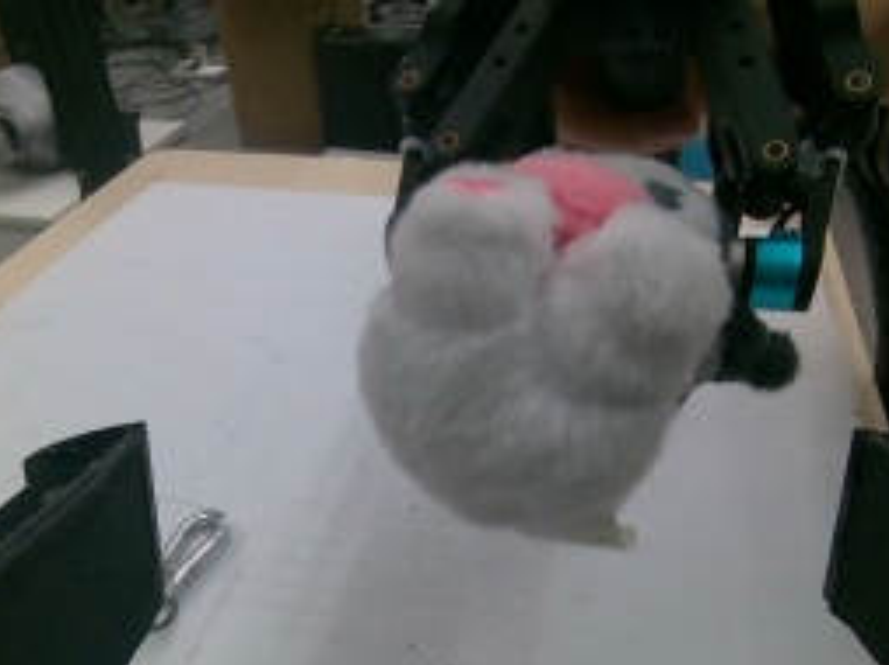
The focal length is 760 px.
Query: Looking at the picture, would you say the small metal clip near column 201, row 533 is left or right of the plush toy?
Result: left
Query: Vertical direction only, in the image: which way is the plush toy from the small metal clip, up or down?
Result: up
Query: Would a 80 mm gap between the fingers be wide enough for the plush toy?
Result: yes
